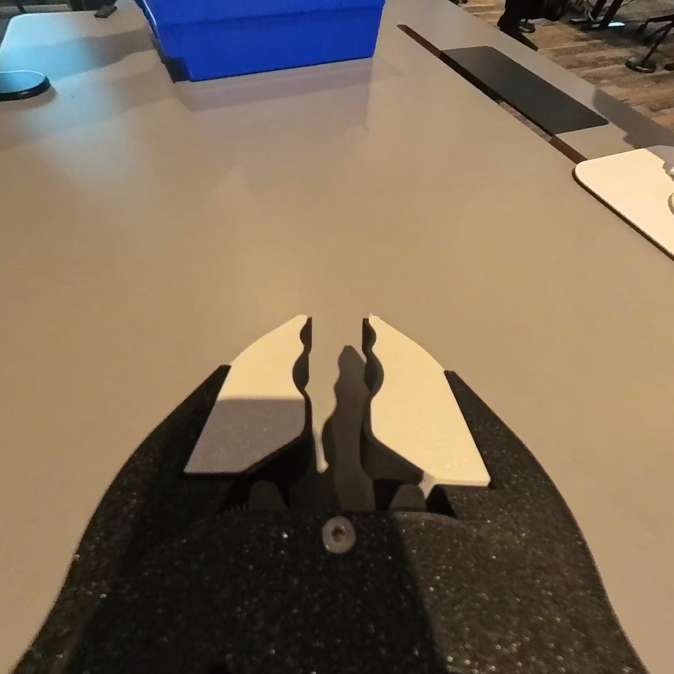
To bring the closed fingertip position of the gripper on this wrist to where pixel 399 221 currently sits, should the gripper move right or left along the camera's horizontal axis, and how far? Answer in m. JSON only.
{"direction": "right", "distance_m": 0.056}

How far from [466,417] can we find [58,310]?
0.252 metres

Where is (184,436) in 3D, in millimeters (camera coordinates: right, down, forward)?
(-37, 24, 69)

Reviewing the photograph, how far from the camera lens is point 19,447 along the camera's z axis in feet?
0.489

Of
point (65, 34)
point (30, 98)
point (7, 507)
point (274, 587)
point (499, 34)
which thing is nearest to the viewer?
point (274, 587)

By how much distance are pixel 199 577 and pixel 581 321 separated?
26.1 cm

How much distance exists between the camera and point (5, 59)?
36.0cm

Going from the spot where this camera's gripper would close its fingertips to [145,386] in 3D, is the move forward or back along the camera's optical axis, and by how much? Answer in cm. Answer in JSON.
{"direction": "forward", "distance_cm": 2.5}

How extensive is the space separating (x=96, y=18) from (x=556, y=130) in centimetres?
69.3

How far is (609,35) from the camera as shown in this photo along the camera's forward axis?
2.974 m

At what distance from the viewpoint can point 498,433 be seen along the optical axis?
0.071 m

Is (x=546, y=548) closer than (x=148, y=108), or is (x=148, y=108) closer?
(x=546, y=548)

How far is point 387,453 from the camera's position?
0.067m

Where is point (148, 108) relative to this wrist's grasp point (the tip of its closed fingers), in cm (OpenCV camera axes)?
(-21.3, -24.7, 17.7)

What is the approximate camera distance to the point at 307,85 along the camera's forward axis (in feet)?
1.198

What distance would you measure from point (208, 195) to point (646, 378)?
360 millimetres

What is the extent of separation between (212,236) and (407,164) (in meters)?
0.207

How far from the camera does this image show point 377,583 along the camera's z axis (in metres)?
0.043

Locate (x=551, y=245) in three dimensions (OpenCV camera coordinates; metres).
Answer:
(0.184, -0.078, 0.242)

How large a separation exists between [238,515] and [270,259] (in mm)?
197

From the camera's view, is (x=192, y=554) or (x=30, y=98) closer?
(x=192, y=554)

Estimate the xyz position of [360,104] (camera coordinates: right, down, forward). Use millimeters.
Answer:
(29, -287, 349)

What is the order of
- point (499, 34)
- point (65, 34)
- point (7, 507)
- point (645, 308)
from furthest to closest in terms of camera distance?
point (499, 34)
point (65, 34)
point (645, 308)
point (7, 507)

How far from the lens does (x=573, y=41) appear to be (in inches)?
111.62

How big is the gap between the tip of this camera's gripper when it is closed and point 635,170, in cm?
38.7

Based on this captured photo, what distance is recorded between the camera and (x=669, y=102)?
2.243 m

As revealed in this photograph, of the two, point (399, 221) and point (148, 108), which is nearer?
point (399, 221)
